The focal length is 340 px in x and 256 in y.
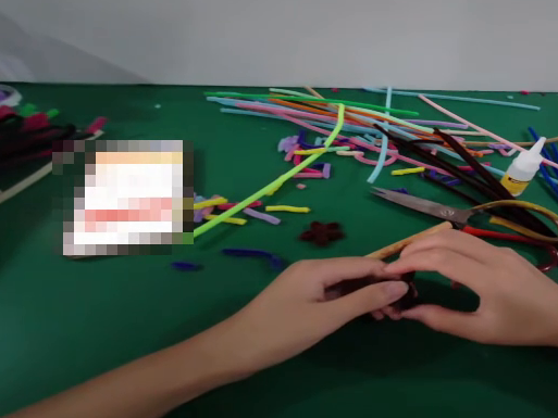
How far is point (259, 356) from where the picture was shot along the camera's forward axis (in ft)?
0.71

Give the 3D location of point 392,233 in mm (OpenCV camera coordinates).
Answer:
(97, 33, 306)

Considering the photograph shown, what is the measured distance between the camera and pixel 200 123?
484mm

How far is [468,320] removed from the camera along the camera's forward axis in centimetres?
18.6

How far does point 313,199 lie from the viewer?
1.178 feet

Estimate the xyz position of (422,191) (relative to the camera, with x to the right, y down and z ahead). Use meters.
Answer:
(0.141, -0.022, 0.335)

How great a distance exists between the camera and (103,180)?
40.3 centimetres

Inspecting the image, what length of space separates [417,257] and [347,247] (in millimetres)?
115

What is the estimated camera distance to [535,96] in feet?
1.52

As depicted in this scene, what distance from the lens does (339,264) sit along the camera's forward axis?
0.23 metres

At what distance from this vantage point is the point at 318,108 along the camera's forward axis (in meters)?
0.47

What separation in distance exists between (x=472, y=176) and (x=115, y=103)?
0.47 metres

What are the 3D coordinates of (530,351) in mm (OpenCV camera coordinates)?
(173, 144, 209)

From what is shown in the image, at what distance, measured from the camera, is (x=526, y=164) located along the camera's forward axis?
27.0cm
